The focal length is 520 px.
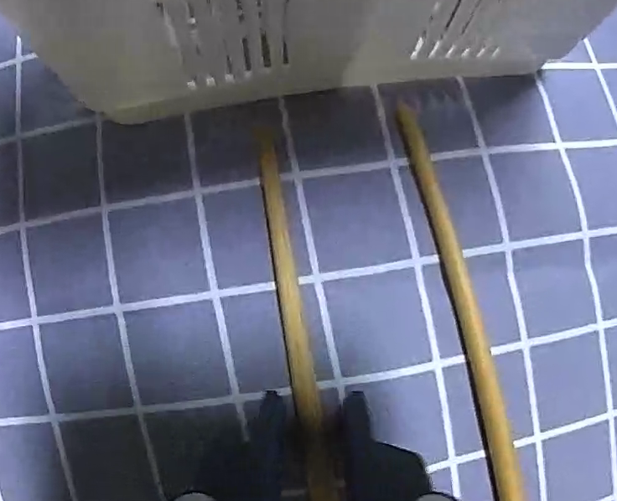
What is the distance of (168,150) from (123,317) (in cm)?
4.7

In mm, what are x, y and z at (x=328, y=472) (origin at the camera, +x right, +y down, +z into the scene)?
(5, 58, 125)

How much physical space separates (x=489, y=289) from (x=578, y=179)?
46 mm

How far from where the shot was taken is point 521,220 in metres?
0.137

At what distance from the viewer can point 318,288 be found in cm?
13.3

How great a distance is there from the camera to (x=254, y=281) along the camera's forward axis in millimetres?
133

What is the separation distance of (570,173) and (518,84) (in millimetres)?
31

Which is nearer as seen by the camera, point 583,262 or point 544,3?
point 544,3

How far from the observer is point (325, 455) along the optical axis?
0.414 ft

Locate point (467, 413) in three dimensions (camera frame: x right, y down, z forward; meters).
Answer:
(0.043, 0.043, 0.129)

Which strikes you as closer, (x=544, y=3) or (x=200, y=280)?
(x=544, y=3)

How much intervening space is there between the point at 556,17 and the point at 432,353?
3.60 inches

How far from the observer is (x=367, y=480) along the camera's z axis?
8.6 cm

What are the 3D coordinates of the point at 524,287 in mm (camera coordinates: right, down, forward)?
(60, 10, 134)

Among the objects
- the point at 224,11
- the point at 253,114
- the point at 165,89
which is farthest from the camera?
the point at 253,114

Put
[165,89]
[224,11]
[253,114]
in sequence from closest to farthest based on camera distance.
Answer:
[224,11] < [165,89] < [253,114]

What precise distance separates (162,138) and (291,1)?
63mm

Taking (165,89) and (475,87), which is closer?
(165,89)

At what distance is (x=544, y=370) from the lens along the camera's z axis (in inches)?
5.18

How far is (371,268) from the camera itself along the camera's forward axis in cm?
13.4

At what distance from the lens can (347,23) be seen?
4.00 inches

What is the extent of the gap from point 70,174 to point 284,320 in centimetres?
7.4

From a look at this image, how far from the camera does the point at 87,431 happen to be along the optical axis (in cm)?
12.6
